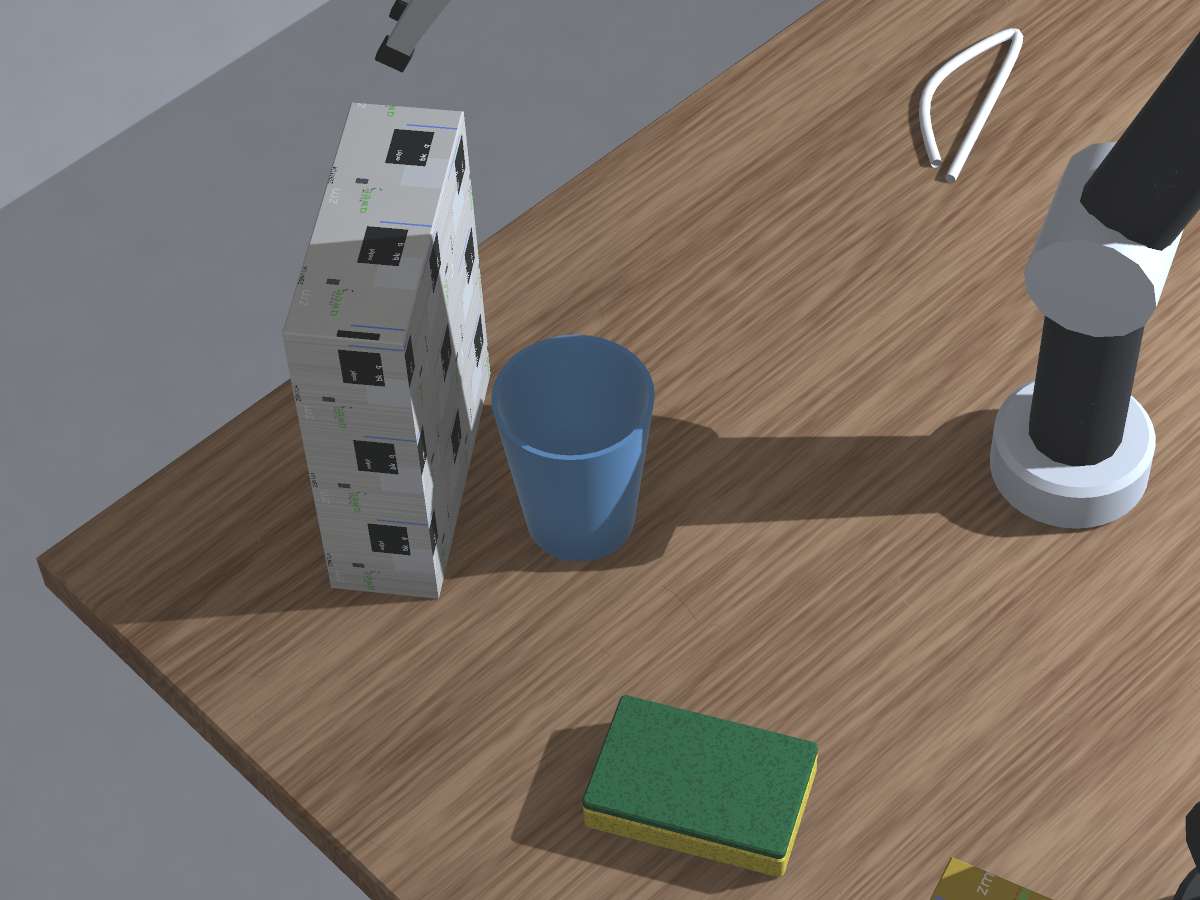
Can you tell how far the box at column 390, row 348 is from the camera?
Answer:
4.1 feet.
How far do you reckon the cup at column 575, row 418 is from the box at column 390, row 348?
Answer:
0.6 feet.
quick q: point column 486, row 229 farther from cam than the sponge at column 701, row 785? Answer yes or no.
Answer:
Yes.
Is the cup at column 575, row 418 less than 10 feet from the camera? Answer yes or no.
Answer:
Yes.
